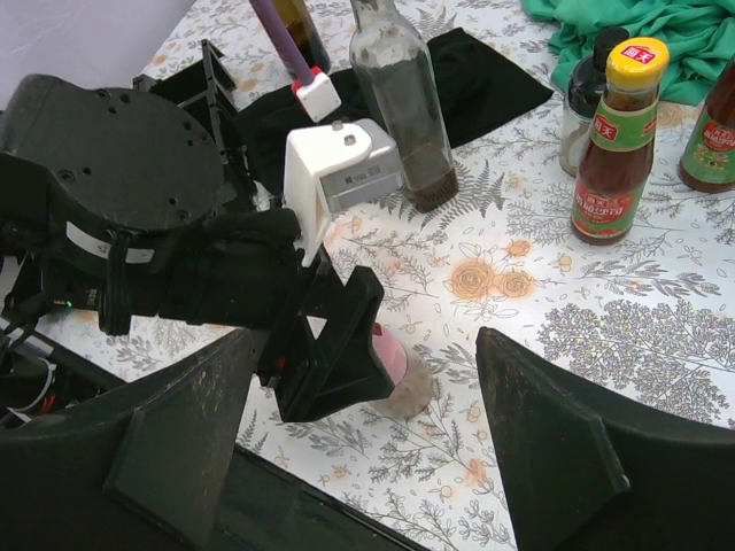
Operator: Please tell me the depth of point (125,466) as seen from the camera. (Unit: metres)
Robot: 0.072 m
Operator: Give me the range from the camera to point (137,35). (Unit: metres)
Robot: 0.860 m
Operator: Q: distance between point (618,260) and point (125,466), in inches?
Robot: 17.0 in
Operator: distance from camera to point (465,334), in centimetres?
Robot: 42.3 cm
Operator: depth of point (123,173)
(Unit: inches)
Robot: 5.9 in
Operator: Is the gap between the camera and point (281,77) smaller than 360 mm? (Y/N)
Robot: N
